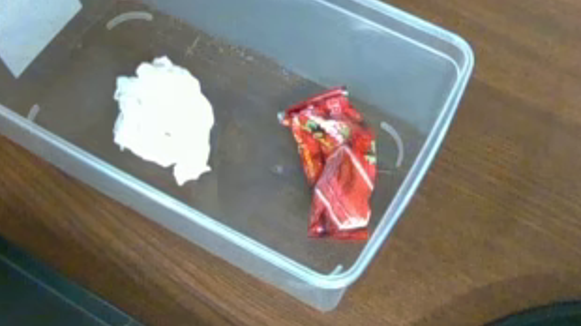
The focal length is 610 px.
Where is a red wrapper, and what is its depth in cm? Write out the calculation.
Pixel: (334, 137)
Edge pixels: (320, 93), (355, 239)
Size in pixels = √((355 - 320)² + (239 - 93)²) = 150 px
True size ≈ 11.1 cm
Distance from the camera = focal length · true size / size in pixels = 610 · 11.1 / 150 = 45.1 cm
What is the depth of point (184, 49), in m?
0.50
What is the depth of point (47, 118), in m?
0.47
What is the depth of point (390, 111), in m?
0.46
